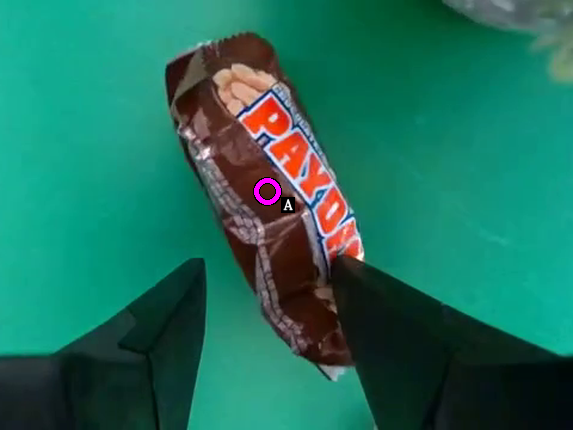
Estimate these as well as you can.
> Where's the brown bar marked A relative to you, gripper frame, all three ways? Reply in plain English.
Measured from the fingertips in the gripper frame, the brown bar marked A lies 0.2 centimeters to the left, 2.8 centimeters up and 0.6 centimeters back.
